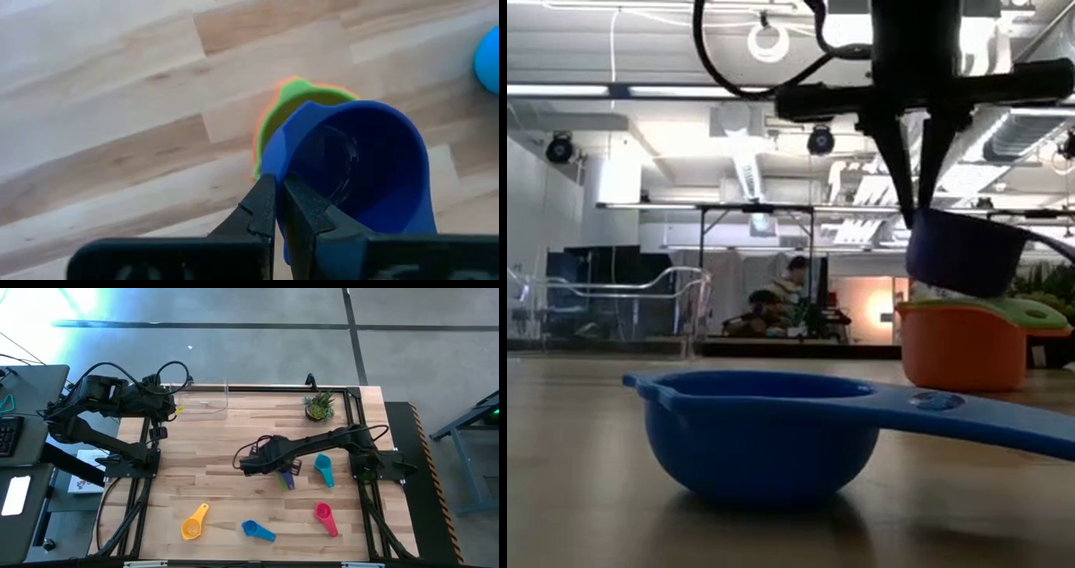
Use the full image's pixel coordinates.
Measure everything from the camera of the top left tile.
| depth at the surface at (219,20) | 21.7 centimetres |
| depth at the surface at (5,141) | 22.9 centimetres |
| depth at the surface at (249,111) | 21.9 centimetres |
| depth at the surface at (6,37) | 22.5 centimetres |
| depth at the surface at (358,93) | 21.5 centimetres |
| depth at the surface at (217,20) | 21.7 centimetres |
